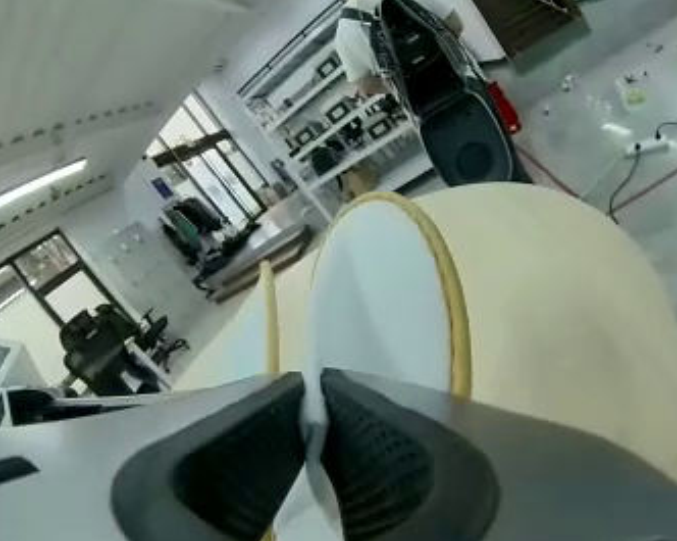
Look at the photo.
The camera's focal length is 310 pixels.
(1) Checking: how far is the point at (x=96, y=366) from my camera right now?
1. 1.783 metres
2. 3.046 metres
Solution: 1
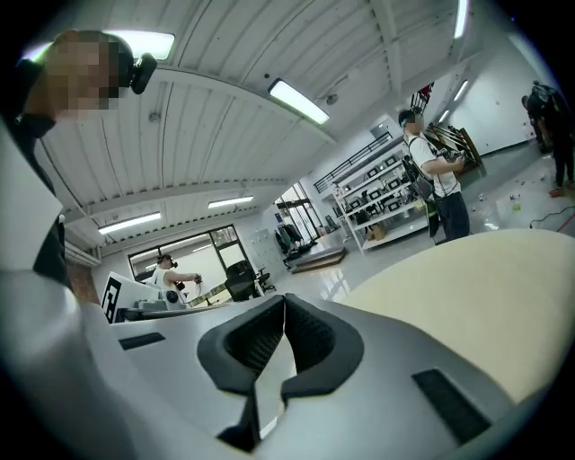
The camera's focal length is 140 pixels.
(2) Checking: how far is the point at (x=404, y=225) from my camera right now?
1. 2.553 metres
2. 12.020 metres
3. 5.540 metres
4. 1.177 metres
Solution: 1
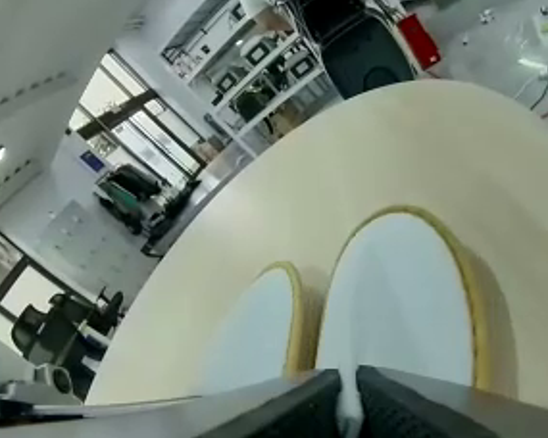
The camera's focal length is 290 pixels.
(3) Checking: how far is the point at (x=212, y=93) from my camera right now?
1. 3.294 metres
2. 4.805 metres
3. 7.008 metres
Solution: 1
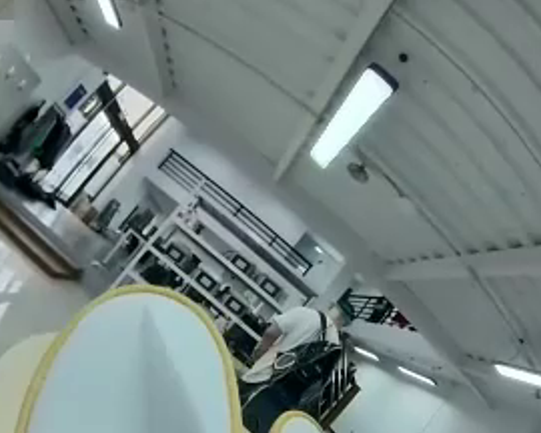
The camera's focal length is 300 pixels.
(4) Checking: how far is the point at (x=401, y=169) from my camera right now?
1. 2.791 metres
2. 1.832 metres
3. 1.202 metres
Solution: 1
